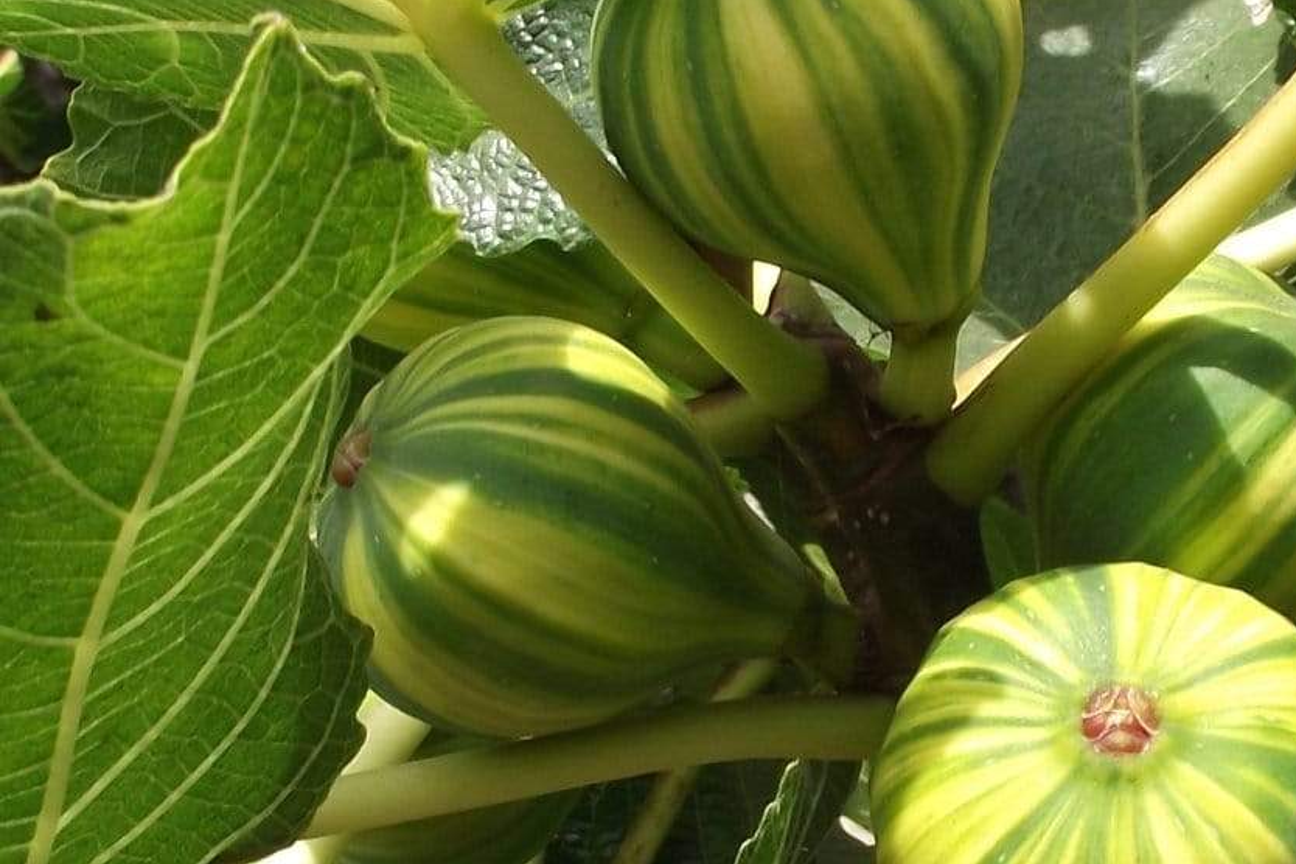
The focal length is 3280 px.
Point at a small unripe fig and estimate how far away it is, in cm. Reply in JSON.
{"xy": [549, 540], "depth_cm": 32.1}
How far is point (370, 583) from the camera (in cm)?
32.4
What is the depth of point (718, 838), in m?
0.441
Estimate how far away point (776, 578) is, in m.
0.348
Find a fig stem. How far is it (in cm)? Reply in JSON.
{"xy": [1209, 201], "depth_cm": 32.9}
